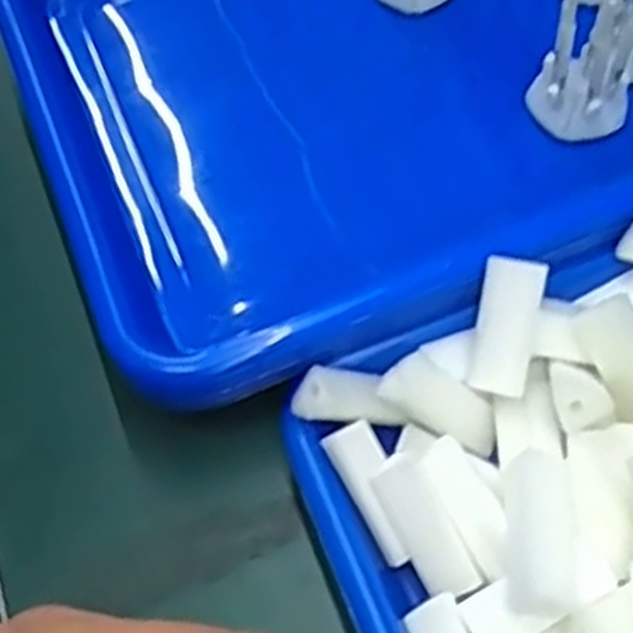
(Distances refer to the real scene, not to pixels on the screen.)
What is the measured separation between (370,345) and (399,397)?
2.8 centimetres

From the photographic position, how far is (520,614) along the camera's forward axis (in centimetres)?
30.5

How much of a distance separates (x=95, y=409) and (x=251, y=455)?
0.323 feet

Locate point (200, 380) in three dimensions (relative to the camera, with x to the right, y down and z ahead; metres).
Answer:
(-0.038, 0.021, 0.339)

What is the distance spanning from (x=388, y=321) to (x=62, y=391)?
0.157m

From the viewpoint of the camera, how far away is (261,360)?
340 millimetres

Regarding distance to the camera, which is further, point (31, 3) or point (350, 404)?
point (31, 3)

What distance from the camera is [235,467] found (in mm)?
374

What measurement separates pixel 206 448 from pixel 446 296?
0.345 ft

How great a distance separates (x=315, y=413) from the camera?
335 mm

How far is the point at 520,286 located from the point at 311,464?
9.2 centimetres

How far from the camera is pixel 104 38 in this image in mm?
466

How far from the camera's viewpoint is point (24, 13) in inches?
18.07

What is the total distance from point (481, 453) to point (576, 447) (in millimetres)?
38

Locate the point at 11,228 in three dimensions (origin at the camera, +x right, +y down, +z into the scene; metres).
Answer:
(-0.144, -0.042, 0.475)

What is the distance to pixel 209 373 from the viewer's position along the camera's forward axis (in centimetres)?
33.7

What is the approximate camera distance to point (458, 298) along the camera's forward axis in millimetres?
357

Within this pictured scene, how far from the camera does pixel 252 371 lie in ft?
1.122

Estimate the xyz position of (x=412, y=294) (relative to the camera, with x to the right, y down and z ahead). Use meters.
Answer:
(0.033, -0.008, 0.350)
